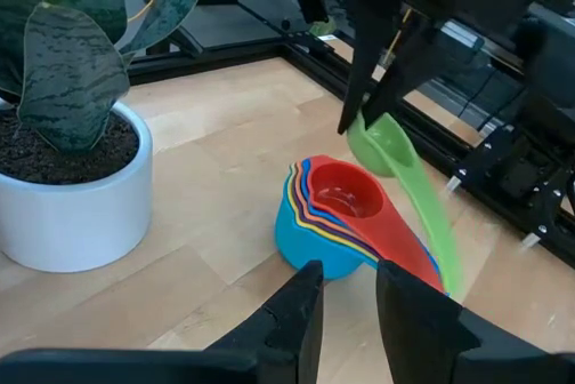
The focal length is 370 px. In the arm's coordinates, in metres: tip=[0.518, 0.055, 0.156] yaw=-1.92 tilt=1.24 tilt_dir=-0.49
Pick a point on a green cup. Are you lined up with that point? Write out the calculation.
Green cup: pixel (398, 172)
Going straight down, the gripper lands: below the picture
Offset right in the picture: about 0.053 m
Offset up in the picture: about 0.111 m
Picture right, in the arm's axes = (cos(yaw), sin(yaw)) = (cos(-1.92), sin(-1.92)) = (-0.342, -0.940)
Picture up, in the arm's axes = (-sin(yaw), cos(yaw)) = (0.940, -0.342)
Move = offset right * picture right + offset up * picture up = 0.053 * (-0.342, -0.940) + 0.111 * (0.940, -0.342) = (0.086, -0.088) m
Target = tip + move = (0.518, 0.055) + (0.086, -0.088) = (0.604, -0.033) m
Distance to move = sqrt(0.086^2 + (-0.088)^2) = 0.123 m
Lined up (within 0.02 m)? 0.123 >= 0.02, so no
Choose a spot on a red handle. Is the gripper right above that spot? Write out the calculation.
Red handle: pixel (409, 248)
Going straight down, the gripper lands: below the picture
Offset right in the picture: about 0.090 m
Offset up in the picture: about 0.107 m
Picture right, in the arm's axes = (cos(yaw), sin(yaw)) = (cos(-1.92), sin(-1.92)) = (-0.342, -0.940)
Picture up, in the arm's axes = (-sin(yaw), cos(yaw)) = (0.940, -0.342)
Move = offset right * picture right + offset up * picture up = 0.090 * (-0.342, -0.940) + 0.107 * (0.940, -0.342) = (0.070, -0.121) m
Target = tip + move = (0.518, 0.055) + (0.070, -0.121) = (0.588, -0.066) m
Distance to move = sqrt(0.070^2 + (-0.121)^2) = 0.140 m
Lined up (within 0.02 m)? 0.140 >= 0.02, so no
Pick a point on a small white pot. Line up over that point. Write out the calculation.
Small white pot: pixel (54, 196)
Going straight down, the gripper lands: below the picture
Offset right in the picture: about -0.122 m
Offset up in the picture: about 0.078 m
Picture right, in the arm's axes = (cos(yaw), sin(yaw)) = (cos(-1.92), sin(-1.92)) = (-0.342, -0.940)
Picture up, in the arm's axes = (-sin(yaw), cos(yaw)) = (0.940, -0.342)
Move = offset right * picture right + offset up * picture up = -0.122 * (-0.342, -0.940) + 0.078 * (0.940, -0.342) = (0.115, 0.088) m
Target = tip + move = (0.518, 0.055) + (0.115, 0.088) = (0.633, 0.143) m
Distance to move = sqrt(0.115^2 + 0.088^2) = 0.145 m
Lined up before moving (within 0.02 m)? 0.145 >= 0.02, so no
